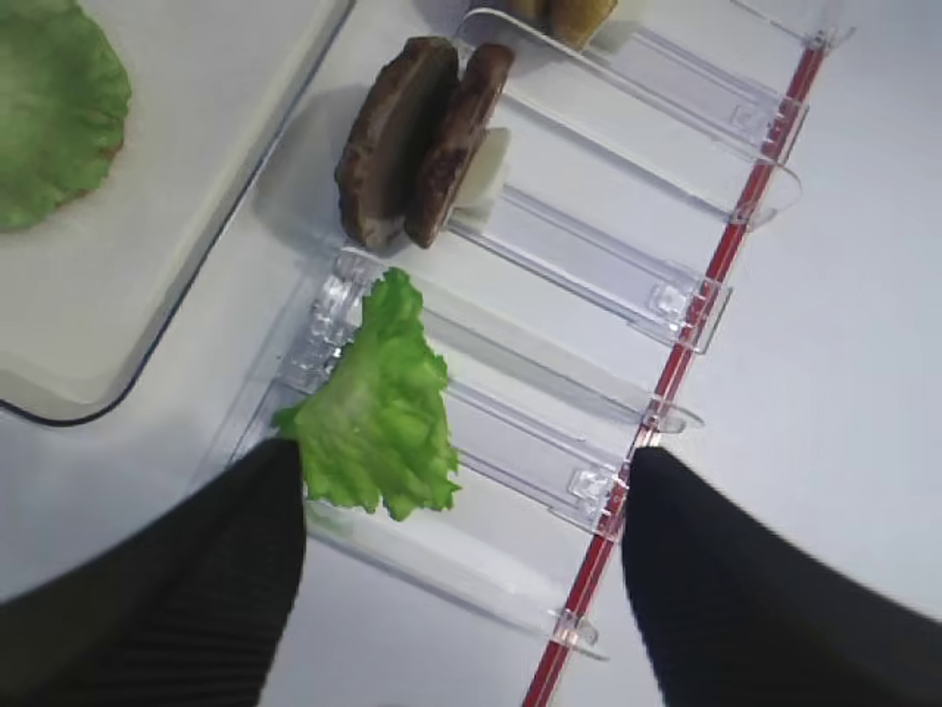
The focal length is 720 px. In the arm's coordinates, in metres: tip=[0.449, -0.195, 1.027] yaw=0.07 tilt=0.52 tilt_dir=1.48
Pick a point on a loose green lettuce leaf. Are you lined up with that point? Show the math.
Loose green lettuce leaf: pixel (376, 413)
Where the gripper would land: (433, 452)
Gap right in the image ≈ -0.022 m
Gap up in the image ≈ 0.014 m
Image right, in the arm's axes = (cos(yaw), sin(yaw)) = (cos(0.07), sin(0.07)) = (0.998, 0.070)
Image up, in the arm's axes = (-sin(yaw), cos(yaw)) = (-0.070, 0.998)
Move = gap right × image right + gap up × image up = -0.022 × (0.998, 0.070) + 0.014 × (-0.070, 0.998) = (-0.023, 0.012) m
New position = tip + move = (0.449, -0.195) + (-0.023, 0.012) = (0.426, -0.183) m
Distance to move = √((-0.023)² + 0.012²) = 0.026 m
Lined up (within 0.02 m)? 0.026 ≥ 0.02, so no
